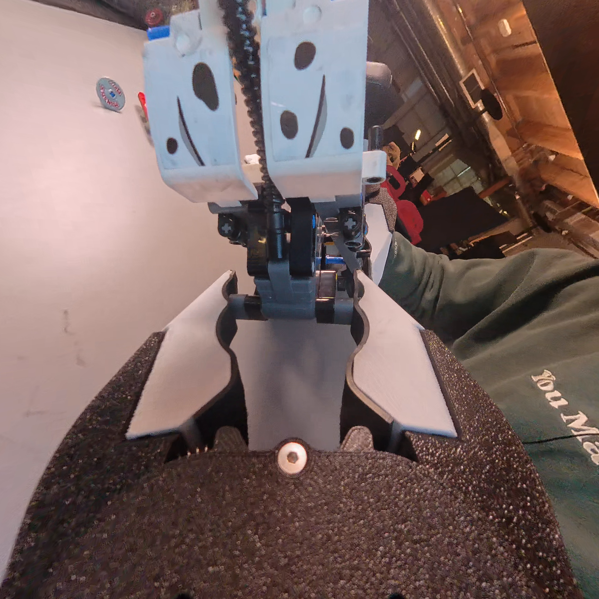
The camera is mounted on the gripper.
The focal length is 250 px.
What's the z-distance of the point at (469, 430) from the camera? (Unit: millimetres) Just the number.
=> 61
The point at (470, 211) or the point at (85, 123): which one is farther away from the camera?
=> point at (470, 211)
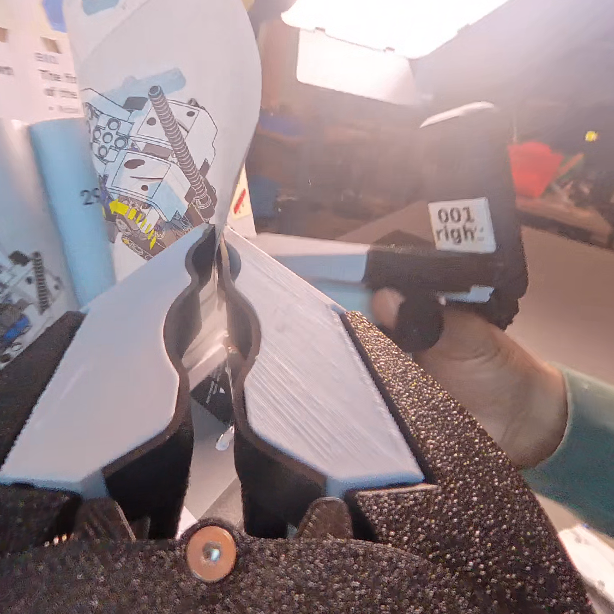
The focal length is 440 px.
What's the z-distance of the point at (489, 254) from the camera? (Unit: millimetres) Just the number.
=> 261
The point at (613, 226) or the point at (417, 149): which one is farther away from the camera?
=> point at (613, 226)
